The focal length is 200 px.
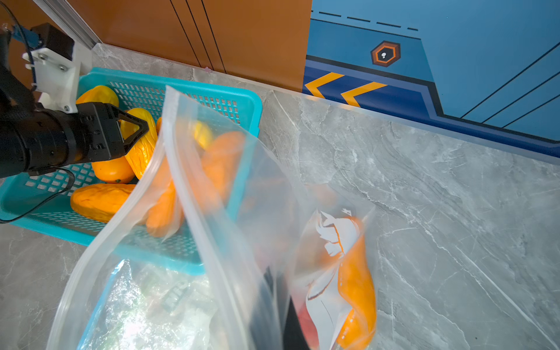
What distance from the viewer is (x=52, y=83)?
0.737ft

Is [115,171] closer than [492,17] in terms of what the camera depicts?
No

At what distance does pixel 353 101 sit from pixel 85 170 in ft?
1.850

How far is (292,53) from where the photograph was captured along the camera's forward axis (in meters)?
0.390

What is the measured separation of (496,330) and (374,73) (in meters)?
0.420

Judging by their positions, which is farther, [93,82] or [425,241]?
[93,82]

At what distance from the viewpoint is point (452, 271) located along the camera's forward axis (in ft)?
1.034

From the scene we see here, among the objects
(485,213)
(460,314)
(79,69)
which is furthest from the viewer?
(485,213)

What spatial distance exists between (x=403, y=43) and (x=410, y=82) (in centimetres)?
7.8

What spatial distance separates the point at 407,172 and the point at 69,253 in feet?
2.097

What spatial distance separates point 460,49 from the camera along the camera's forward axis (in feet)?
0.958

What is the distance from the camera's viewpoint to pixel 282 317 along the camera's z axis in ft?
0.224

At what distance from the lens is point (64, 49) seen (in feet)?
0.732

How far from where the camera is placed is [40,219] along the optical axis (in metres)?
0.274

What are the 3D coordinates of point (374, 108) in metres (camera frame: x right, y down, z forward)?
(0.226, -0.132, 0.441)

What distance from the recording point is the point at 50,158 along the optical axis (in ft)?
0.656

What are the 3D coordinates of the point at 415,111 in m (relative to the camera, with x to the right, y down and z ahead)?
(0.299, -0.117, 0.412)

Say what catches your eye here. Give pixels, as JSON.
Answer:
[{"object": "zip-top bag", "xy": [212, 181]}, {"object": "orange fruit", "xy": [356, 288]}]
